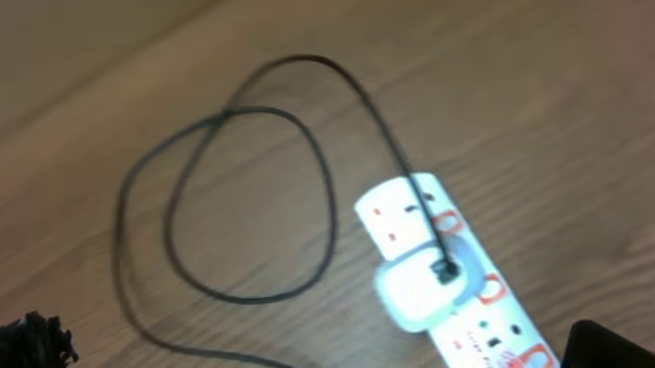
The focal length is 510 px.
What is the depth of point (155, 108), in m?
0.497
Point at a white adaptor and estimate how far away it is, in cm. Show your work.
Position in the image: (464, 308)
Edge pixels: (432, 338), (508, 287)
Size in the image = sqrt((508 - 432)^2 + (338 - 287)^2) = 92 px
True size: about 6.4 cm
Depth = focal length * true size / size in the image = 510 * 6.4 / 92 = 35.5 cm
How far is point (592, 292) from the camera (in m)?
0.365
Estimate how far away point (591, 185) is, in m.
0.385
